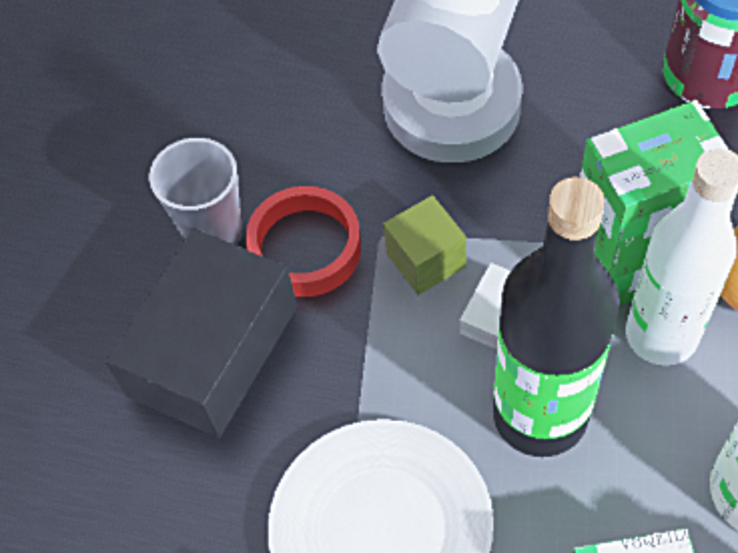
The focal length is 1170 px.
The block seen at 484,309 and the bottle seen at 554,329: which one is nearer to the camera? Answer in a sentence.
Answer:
Depth-wise, of the block seen at 484,309 and the bottle seen at 554,329, the nearer is the bottle.
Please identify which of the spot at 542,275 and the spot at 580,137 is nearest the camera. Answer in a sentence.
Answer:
Looking at the spot at 542,275 and the spot at 580,137, the camera sits closer to the spot at 542,275.
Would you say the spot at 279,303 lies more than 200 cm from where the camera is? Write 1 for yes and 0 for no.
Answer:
0
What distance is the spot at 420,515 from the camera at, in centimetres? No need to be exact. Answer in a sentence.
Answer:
Looking through the camera, the spot at 420,515 is about 86 cm away.
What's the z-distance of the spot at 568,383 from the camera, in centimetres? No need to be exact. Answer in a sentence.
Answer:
The range from the camera to the spot at 568,383 is 77 cm.
